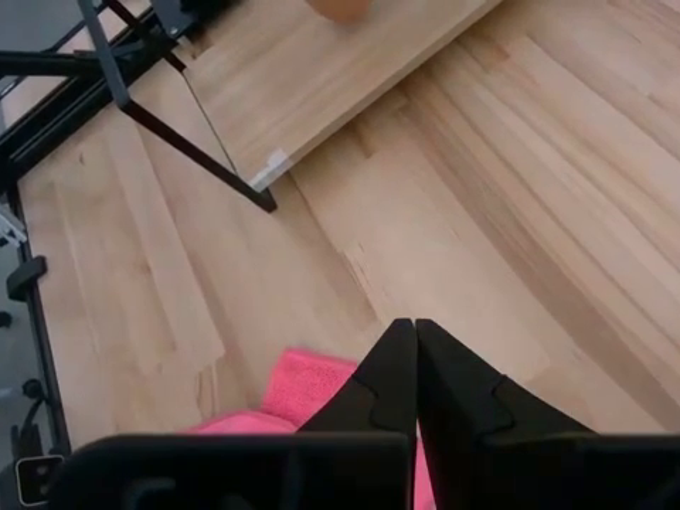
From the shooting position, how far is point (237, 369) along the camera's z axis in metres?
0.424

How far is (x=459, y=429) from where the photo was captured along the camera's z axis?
0.224 feet

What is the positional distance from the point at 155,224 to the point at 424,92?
0.325 meters

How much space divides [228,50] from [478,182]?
0.310 metres

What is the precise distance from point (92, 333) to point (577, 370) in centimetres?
48.1

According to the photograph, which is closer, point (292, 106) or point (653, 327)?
point (653, 327)

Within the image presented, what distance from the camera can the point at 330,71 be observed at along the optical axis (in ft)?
1.422

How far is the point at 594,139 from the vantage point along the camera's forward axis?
0.354 m

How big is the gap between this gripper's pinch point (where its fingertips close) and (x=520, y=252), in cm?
27.3

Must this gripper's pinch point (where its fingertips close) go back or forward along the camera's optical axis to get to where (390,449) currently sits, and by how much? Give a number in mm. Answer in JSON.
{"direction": "back", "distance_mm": 73}

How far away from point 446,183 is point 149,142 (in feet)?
1.258

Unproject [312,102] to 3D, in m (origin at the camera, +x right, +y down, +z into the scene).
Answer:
(-0.025, -0.141, 0.430)

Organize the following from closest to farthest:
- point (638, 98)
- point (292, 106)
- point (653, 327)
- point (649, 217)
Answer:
point (653, 327) → point (649, 217) → point (638, 98) → point (292, 106)

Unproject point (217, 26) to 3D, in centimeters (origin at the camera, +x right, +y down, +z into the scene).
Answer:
(-15.5, -29.1, 59.9)

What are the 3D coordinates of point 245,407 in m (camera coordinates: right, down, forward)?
(-0.082, 0.133, 0.408)

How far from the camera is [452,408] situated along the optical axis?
0.072 metres

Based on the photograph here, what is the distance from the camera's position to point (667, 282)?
301 millimetres

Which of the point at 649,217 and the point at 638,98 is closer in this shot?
the point at 649,217

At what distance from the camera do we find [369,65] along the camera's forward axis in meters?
0.416

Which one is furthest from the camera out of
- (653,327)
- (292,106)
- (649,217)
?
(292,106)

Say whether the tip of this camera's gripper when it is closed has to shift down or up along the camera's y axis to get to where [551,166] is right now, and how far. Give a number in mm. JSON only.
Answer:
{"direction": "up", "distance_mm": 92}

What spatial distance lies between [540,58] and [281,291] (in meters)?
0.315

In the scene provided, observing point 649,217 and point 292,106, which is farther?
point 292,106

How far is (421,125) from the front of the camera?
1.400ft

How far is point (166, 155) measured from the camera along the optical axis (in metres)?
0.562

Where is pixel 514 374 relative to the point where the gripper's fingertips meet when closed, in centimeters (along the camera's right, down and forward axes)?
(10.8, 6.8, 21.7)

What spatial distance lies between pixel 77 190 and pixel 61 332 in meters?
0.186
